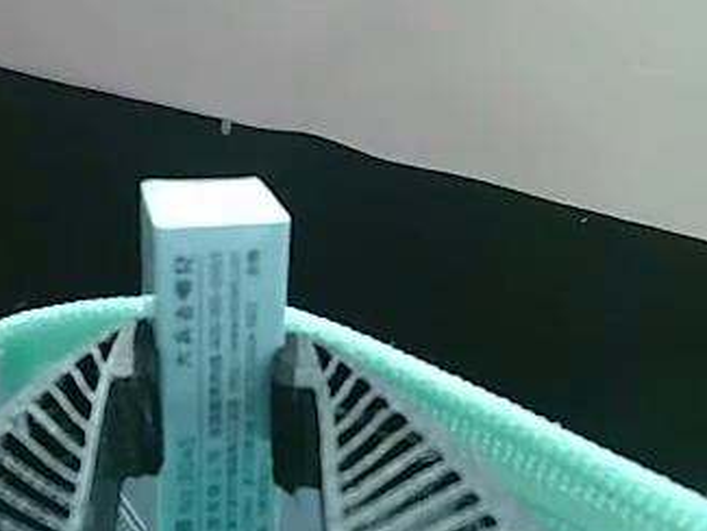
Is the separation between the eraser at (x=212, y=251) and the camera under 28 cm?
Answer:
Yes
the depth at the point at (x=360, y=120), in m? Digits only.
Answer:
0.471
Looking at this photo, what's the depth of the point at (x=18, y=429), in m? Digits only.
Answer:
0.107
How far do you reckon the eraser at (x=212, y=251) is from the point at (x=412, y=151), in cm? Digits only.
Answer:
35.1
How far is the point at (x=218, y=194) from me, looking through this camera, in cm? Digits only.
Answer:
13.7
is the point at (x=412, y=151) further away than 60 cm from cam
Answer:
No
